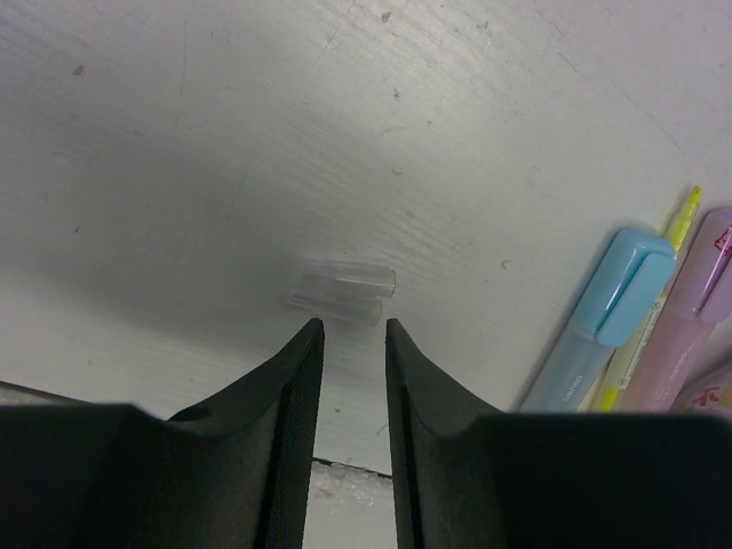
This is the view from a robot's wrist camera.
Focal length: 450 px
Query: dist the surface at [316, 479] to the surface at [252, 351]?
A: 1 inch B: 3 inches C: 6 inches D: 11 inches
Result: B: 3 inches
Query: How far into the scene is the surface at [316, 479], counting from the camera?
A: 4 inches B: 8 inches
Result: B: 8 inches
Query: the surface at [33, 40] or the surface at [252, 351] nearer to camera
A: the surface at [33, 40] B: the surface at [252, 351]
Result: A: the surface at [33, 40]
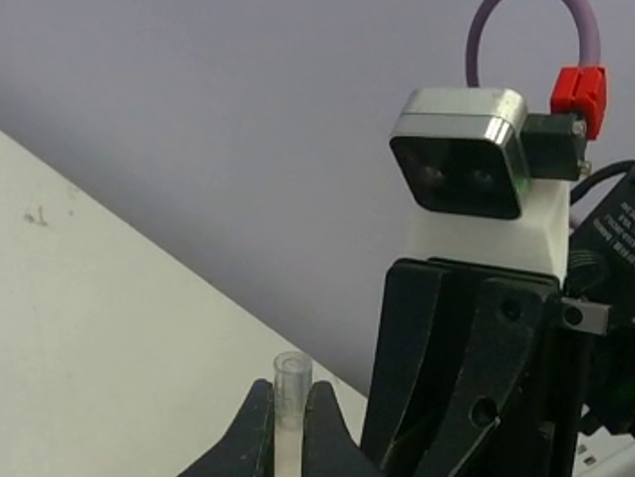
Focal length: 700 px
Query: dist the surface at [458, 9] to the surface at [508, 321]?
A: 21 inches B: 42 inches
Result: A: 21 inches
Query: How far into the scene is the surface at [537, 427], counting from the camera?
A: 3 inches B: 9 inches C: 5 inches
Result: B: 9 inches
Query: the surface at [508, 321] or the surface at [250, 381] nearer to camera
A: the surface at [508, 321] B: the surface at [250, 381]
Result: A: the surface at [508, 321]
